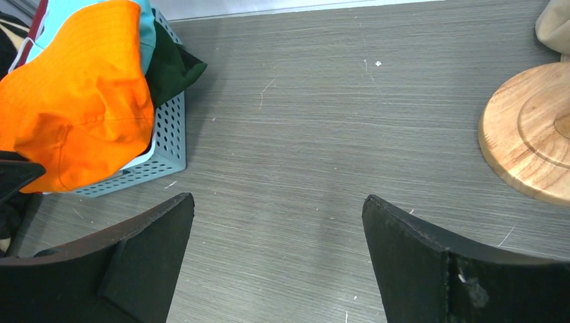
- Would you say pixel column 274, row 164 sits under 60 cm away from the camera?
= Yes.
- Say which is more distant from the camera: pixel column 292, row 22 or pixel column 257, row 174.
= pixel column 292, row 22
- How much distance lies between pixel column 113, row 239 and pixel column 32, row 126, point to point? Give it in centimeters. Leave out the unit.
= 34.4
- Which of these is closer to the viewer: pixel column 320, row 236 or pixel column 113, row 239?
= pixel column 113, row 239
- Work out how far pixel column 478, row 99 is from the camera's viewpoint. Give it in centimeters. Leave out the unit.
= 34.5
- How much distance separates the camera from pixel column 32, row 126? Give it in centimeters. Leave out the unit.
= 32.8
